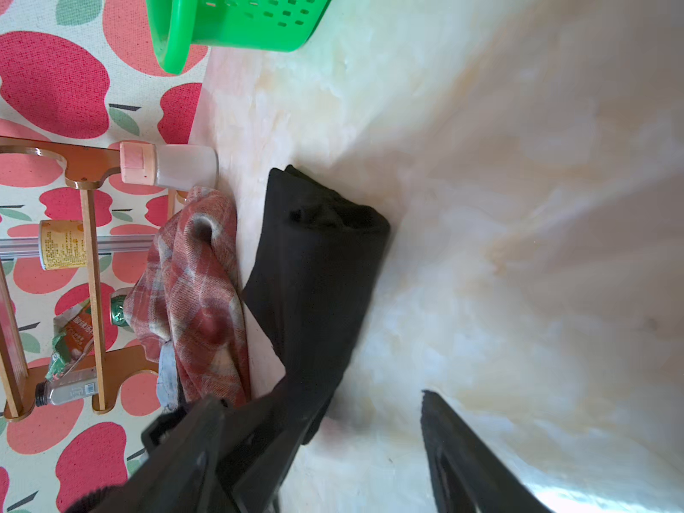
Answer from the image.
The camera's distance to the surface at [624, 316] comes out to 0.10 m.
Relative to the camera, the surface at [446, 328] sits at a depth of 0.15 m.
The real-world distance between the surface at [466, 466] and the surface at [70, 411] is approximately 0.94 m.
